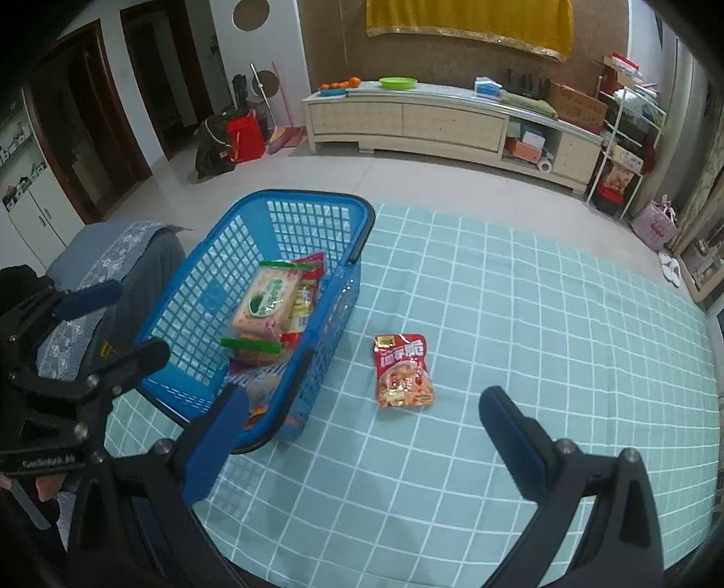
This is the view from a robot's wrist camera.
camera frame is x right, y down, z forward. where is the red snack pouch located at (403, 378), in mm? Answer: (36, 66, 247)
